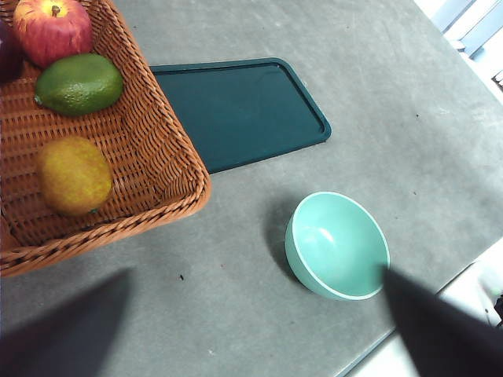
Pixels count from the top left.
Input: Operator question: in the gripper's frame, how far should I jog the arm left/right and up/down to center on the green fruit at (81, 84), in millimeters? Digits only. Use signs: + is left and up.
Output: +166, +45
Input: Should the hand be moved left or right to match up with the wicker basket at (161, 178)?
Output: left
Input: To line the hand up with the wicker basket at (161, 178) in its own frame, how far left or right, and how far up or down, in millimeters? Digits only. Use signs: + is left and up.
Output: +98, -45
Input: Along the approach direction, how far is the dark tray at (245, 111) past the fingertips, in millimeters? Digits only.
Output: 388
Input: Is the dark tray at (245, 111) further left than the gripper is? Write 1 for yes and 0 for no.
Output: 1
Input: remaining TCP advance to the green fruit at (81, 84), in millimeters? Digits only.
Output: 244
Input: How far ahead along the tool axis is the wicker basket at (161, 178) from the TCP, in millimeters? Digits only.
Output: 235
